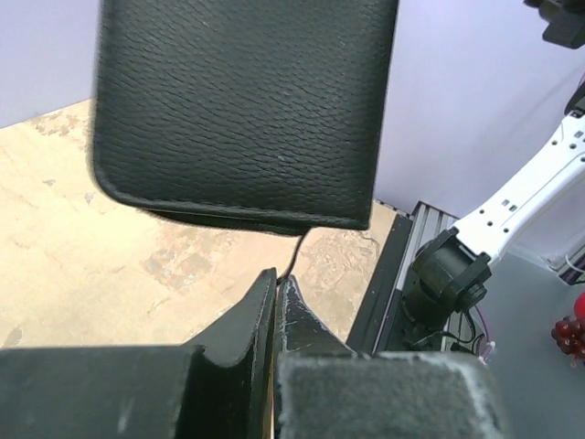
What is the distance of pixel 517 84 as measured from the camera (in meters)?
0.570

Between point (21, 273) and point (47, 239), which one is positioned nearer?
point (21, 273)

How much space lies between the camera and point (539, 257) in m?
0.689

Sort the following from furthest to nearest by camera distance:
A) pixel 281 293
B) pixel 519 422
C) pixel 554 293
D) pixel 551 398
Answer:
pixel 554 293 → pixel 551 398 → pixel 519 422 → pixel 281 293

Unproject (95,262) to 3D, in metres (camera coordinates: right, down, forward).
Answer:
(-0.273, 0.053, 0.476)

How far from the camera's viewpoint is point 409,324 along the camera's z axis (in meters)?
0.510

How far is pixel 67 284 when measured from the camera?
0.443 m

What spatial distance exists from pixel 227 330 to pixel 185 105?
0.251 feet

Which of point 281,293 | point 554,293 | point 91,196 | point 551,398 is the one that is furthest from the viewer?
point 554,293

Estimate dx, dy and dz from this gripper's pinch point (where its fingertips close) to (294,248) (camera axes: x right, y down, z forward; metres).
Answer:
(0.002, 0.017, 0.429)

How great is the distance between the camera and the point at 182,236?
1.791 feet

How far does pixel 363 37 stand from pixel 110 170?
0.099m

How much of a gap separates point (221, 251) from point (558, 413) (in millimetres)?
503

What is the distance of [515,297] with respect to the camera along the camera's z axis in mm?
599

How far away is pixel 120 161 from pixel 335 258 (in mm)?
484

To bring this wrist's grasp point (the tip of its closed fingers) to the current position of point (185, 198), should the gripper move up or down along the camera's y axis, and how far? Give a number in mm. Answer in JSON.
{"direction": "up", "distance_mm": 33}

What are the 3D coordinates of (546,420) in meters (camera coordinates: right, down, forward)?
(0.313, 0.249, 0.444)

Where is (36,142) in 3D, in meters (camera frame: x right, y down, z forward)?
(-0.469, -0.143, 0.629)

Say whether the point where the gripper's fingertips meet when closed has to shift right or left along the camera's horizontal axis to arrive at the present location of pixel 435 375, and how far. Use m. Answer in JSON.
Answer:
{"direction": "right", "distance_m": 0.021}

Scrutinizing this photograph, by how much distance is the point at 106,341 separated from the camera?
1.323 feet

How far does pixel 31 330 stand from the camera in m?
0.393

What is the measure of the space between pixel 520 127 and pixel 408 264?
304 mm

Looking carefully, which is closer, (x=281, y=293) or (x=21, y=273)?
(x=281, y=293)

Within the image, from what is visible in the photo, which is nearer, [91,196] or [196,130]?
[196,130]

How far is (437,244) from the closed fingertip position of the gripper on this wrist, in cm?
33.7

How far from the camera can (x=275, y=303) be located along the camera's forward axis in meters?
0.106

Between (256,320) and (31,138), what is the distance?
0.738m
